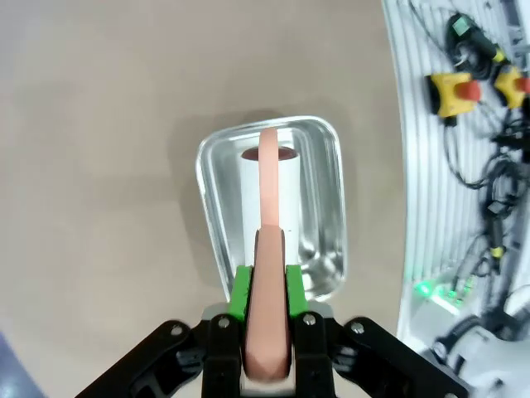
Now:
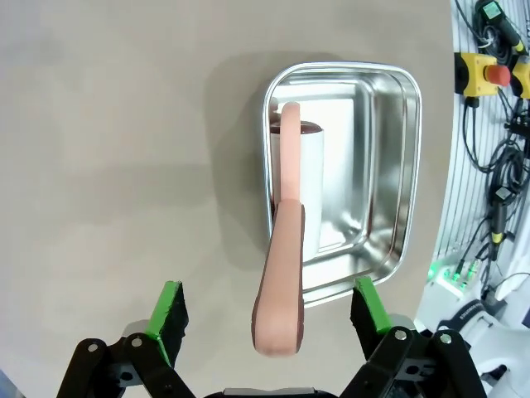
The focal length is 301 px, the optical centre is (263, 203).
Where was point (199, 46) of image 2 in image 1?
[162, 116]
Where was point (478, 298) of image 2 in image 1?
[475, 313]
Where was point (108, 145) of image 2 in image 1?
[103, 193]
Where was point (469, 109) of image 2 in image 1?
[449, 128]
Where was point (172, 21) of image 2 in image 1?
[141, 99]
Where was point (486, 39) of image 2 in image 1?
[459, 56]
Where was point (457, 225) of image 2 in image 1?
[450, 243]
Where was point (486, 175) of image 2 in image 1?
[477, 191]
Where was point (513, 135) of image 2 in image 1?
[503, 148]
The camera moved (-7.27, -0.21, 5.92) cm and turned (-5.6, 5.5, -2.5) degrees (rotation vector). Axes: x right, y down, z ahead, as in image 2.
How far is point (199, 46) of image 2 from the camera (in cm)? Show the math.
Match in image 1: (162, 116)
Lens distortion: too large to triangulate
Estimated depth ~ 19.2 cm
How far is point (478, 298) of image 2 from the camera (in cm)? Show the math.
Match in image 1: (475, 313)
Lens distortion: too large to triangulate
Estimated depth ~ 53.5 cm
